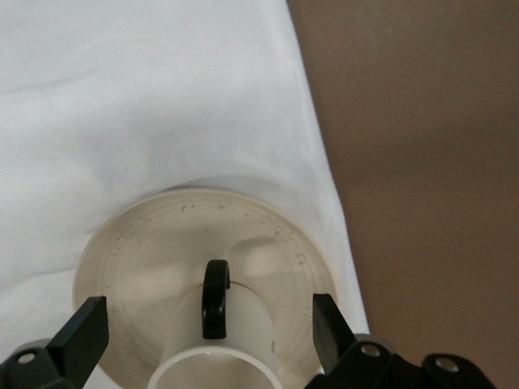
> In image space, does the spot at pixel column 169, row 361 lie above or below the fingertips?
below
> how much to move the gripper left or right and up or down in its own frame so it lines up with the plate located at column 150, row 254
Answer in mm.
left: 60 mm, then down: 26 mm
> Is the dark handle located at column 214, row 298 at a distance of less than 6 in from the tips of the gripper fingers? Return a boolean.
true
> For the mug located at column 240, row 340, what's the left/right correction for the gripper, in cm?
right: 1.6 cm
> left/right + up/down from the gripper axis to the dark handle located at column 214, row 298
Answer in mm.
left: 1 mm, then down: 32 mm
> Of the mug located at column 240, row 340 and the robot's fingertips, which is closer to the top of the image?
the robot's fingertips
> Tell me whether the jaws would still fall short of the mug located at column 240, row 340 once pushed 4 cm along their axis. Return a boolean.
true
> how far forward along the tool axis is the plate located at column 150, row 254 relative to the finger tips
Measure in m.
approximately 0.138 m
